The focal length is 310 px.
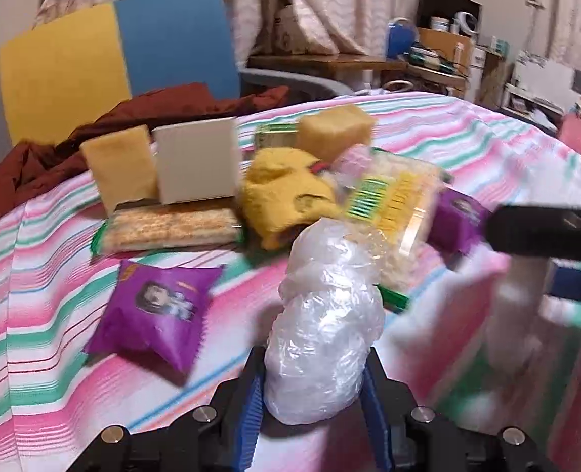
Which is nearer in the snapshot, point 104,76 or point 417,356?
point 417,356

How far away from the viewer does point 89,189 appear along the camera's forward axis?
284 millimetres

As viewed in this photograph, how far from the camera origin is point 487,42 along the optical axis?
1.964 meters

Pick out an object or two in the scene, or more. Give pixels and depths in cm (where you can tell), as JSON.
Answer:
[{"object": "cracker pack", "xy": [173, 227], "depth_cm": 18.8}, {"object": "purple snack pack", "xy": [158, 314], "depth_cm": 11.9}, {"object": "white box", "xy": [198, 162], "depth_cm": 18.4}, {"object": "striped bedspread", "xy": [41, 375]}, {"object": "white block", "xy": [522, 314]}, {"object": "cluttered desk", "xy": [436, 50]}]

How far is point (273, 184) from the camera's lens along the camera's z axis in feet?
0.593

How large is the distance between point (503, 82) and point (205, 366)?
314.9 cm

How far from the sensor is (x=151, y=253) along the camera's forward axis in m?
0.191

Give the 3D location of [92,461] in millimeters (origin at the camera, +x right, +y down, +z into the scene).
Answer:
(-50, 52, 49)

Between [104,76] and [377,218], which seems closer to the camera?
[377,218]

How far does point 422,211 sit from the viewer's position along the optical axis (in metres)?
0.170

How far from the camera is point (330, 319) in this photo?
9.9 cm

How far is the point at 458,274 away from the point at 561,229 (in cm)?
10.1

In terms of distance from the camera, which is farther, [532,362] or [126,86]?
[126,86]

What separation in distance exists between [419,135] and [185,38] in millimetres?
824

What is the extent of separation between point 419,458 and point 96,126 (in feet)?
1.926

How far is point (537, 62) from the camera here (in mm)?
1760

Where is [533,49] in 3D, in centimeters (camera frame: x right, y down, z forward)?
(210.3, -179.8, 177.2)

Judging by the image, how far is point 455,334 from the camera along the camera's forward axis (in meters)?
0.133
